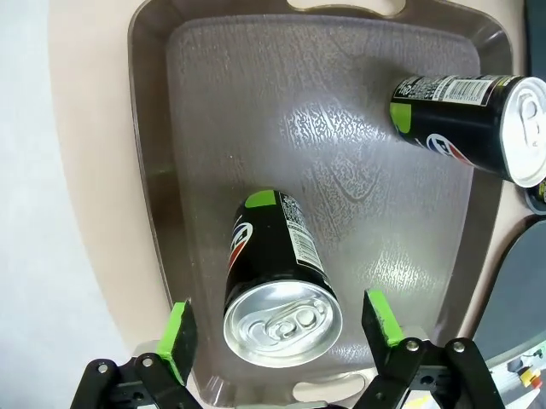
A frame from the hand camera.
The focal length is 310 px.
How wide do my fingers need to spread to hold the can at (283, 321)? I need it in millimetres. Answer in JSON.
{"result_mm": 46}

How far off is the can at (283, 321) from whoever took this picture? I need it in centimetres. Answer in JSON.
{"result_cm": 12.7}

